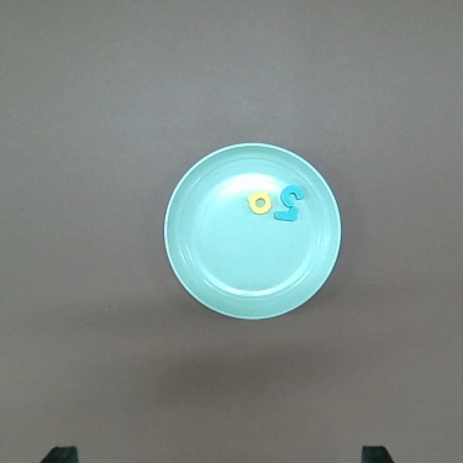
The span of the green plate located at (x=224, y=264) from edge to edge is 0.20 metres.
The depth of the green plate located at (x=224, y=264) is 0.56 metres.
